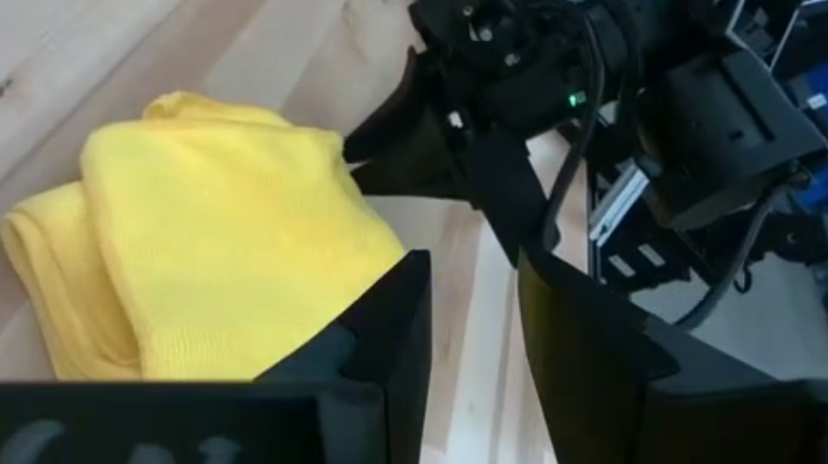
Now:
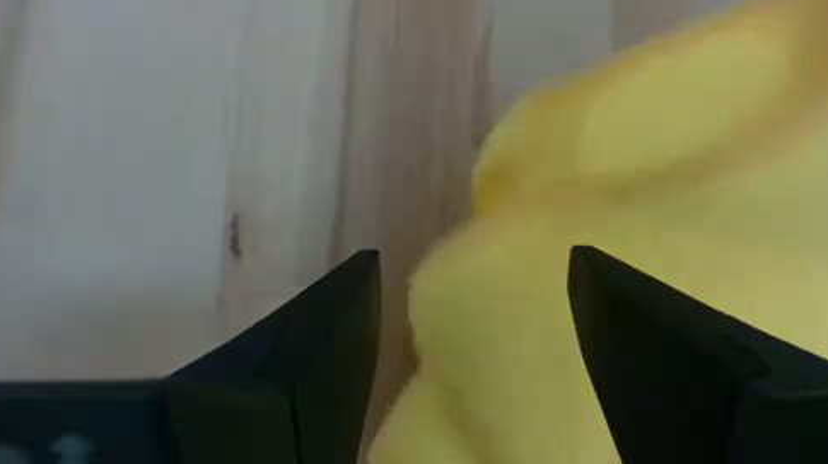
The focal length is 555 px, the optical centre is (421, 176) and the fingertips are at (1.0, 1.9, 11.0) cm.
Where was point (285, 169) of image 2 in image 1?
[54, 79]
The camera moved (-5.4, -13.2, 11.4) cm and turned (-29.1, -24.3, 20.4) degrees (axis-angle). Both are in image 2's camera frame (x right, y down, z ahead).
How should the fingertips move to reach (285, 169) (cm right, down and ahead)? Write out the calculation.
In image 1: (54, 79)
Lens distortion: small
With the camera's turn undone = (54, 79) rotated by (29.1, 24.3, -20.4) degrees = (239, -108)
Shift in y = -108 − 169 = -277 px
Pixels from centre = -108 − 176 = -284 px
Depth = (focal length × move down − pixels from centre × move ahead) ÷ shift = (555 × (-13.2) − (-284) × 11.4) ÷ (-277) = (-7326 − (-3237.6)) ÷ (-277) = -4088.4 ÷ (-277) = 14.8 cm
Right of the camera = (x − centre x) × depth ÷ focal length = (285 − 421) × 14.8 ÷ 555 = -3.6 cm
Down from the camera = (y − centre y) × depth ÷ focal length = (169 − 176) × 14.8 ÷ 555 = -0.2 cm
From the fingertips = (right, down, depth) − fingertips = (-3.6, -0.2, 14.8) − (1.0, 1.9, 11.0) = (-4.6, -2.1, 3.8) cm
Between the fingers? no
